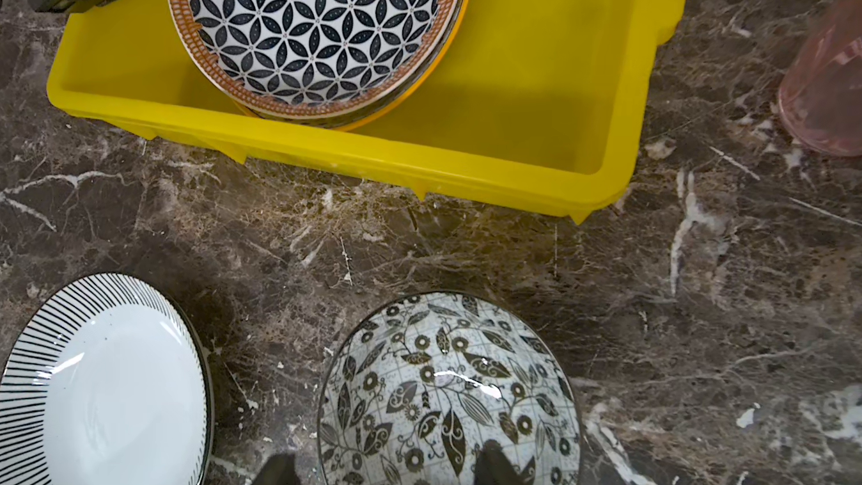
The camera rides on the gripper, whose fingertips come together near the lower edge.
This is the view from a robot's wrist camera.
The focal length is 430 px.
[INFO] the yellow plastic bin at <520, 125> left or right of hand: right
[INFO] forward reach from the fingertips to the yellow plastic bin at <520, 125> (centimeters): 22.4
